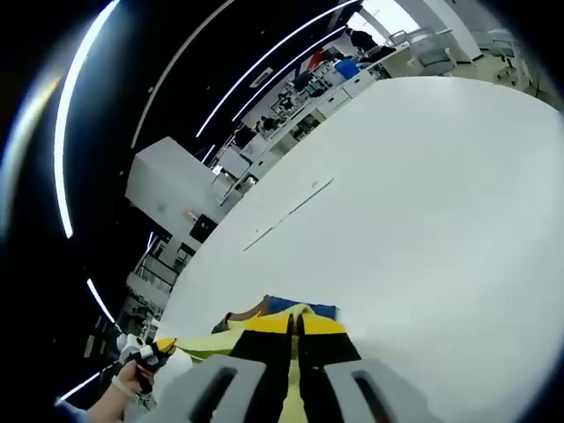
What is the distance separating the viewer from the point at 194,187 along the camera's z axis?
8.624 ft

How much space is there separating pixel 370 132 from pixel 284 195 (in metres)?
0.284

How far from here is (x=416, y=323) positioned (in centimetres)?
10.2

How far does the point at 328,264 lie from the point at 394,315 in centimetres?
11.1

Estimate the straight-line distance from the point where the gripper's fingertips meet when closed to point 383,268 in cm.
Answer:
8.4

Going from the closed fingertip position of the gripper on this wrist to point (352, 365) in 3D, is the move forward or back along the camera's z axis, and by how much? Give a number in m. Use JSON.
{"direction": "back", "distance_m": 0.073}

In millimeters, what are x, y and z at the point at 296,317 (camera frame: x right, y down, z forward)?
(3, 58, 109)

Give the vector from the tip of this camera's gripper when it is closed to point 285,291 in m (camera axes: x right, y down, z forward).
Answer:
(-0.019, 0.036, 0.123)

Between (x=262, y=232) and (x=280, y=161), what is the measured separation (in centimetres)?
56.6

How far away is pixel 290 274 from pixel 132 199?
3624 millimetres

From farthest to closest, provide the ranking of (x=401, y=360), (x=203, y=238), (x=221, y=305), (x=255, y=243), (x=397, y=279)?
(x=203, y=238) > (x=255, y=243) > (x=221, y=305) > (x=397, y=279) > (x=401, y=360)

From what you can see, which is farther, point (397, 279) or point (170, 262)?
point (170, 262)

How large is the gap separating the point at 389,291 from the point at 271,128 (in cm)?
554.1

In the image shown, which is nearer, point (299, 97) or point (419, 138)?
point (419, 138)

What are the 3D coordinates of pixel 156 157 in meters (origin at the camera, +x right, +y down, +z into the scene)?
(-2.179, -1.118, 2.258)

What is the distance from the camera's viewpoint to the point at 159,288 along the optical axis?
4.472 m

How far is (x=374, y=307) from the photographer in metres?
0.141

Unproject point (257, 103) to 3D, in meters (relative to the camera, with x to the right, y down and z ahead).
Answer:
(-1.150, -4.175, 5.229)

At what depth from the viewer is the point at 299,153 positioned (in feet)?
2.343

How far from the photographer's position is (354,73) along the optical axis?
1551 millimetres

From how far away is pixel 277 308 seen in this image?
22.4cm

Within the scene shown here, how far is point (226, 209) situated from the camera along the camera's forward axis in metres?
2.884

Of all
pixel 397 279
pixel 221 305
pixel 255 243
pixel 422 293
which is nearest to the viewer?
pixel 422 293

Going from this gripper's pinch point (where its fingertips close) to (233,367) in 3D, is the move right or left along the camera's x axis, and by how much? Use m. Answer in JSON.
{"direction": "left", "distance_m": 0.033}

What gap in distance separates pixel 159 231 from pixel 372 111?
12.170 feet

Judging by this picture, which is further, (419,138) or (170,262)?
(170,262)

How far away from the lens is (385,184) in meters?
0.227
